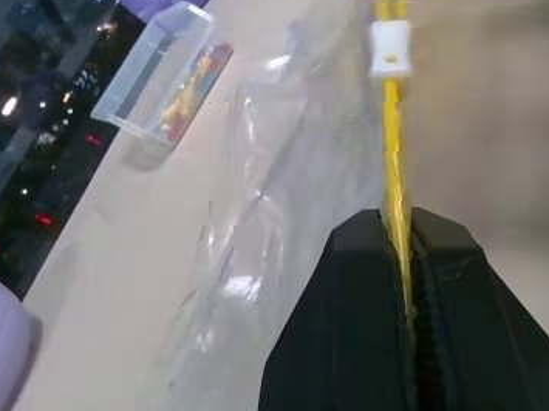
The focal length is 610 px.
What's the depth of the white slider near <392, 50> in this frame? A rough figure will do.
The estimated depth of the white slider near <392, 50> from the camera is 97 mm.
What's the depth of the spot at pixel <88, 190> in this frame? A rough figure will do.
The estimated depth of the spot at pixel <88, 190> from the camera is 618 mm.
What's the depth of the spot at pixel <446, 241> in this frame? A rough figure will do.
The estimated depth of the spot at pixel <446, 241> from the camera is 80 mm.
What's the depth of the spot at pixel <257, 192> in this frame? A rough figure will do.
The estimated depth of the spot at pixel <257, 192> from the camera is 253 mm.
What's the depth of the spot at pixel <102, 204> in this frame? A rough figure will do.
The estimated depth of the spot at pixel <102, 204> from the camera is 535 mm.
What's the depth of the spot at pixel <532, 268> in this frame? A rough figure will do.
The estimated depth of the spot at pixel <532, 268> from the camera is 126 mm.
